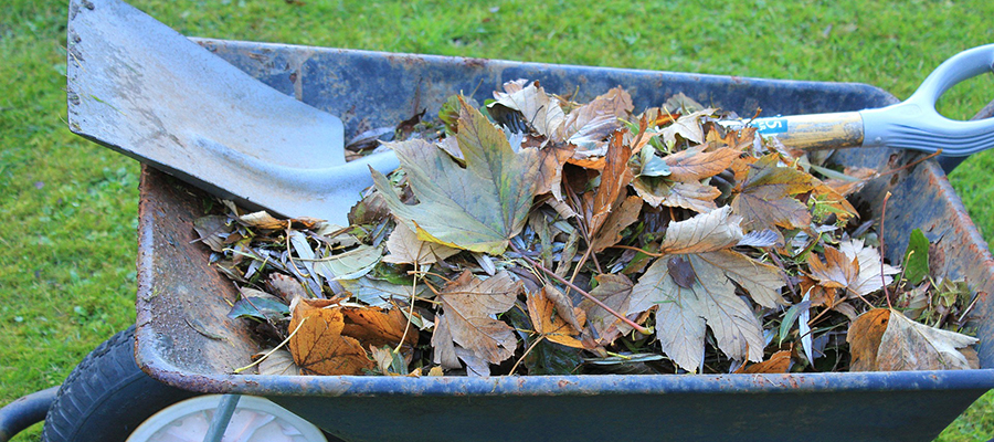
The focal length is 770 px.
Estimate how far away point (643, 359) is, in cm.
70.9
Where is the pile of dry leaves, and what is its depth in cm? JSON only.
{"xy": [588, 258], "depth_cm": 75.4}
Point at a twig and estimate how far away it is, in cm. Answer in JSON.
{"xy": [582, 293], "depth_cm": 70.5}
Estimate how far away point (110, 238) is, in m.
1.237
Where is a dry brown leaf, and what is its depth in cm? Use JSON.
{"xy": [903, 345], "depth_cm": 70.0}
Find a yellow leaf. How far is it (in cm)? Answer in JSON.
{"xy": [552, 319], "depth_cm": 69.8}
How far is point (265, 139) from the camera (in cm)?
92.3
